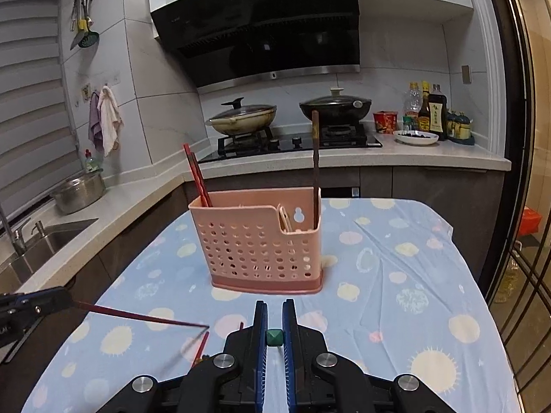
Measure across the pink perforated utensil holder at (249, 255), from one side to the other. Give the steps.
Physical span ~ 16.0 cm
Edge pixels: (253, 189), (257, 292)
Span in pixels = sqrt((257 - 253)**2 + (292 - 189)**2) = 103 px
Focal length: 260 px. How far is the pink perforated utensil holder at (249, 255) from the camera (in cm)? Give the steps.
Distance from the camera = focal length * physical span / span in pixels = 260 * 16.0 / 103 = 40.4 cm
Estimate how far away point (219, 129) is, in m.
1.081
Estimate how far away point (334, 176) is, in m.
0.894
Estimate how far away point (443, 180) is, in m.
0.803
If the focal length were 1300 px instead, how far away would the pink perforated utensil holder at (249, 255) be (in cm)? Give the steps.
Distance from the camera = focal length * physical span / span in pixels = 1300 * 16.0 / 103 = 201.9 cm
